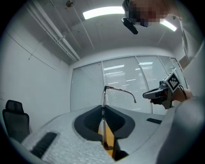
how much farther is the surface at (104, 54) compared to the surface at (124, 70)
Give it in m.
=> Approx. 0.30 m.
how far behind the surface at (59, 77), depth-wise, is the surface at (79, 47), in m?
=> Approx. 0.50 m.
The surface at (111, 44): more than 0.88 m from the lens or not? True or false?
=> True.
Estimate the distance from the camera to the surface at (87, 40). Give it in m.
=> Approx. 1.63 m.
How far is the surface at (111, 44) from the surface at (87, 40), in m?
=> Approx. 1.04 m.
Would you say the surface at (95, 47) lies more than 0.8 m from where the camera is? True or false?
=> True.
